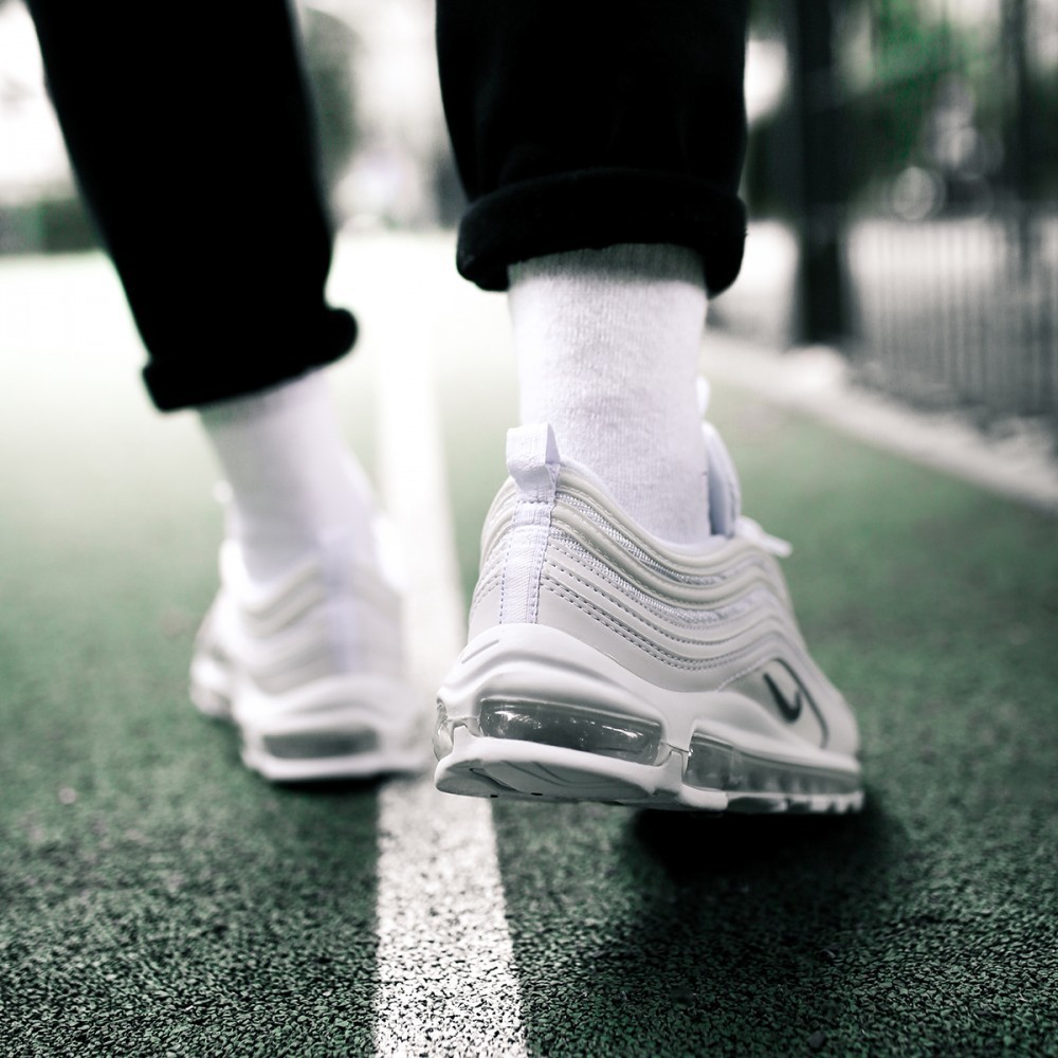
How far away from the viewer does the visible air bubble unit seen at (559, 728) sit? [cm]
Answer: 65.9
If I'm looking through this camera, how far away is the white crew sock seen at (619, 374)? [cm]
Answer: 73.4
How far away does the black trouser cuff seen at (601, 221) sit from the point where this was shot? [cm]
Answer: 69.8
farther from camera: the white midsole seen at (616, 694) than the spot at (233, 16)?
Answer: No.
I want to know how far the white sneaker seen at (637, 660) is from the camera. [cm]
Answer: 69.3
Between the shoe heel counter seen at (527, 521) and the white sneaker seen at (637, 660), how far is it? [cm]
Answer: 7.0
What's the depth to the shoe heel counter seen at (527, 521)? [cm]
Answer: 69.4
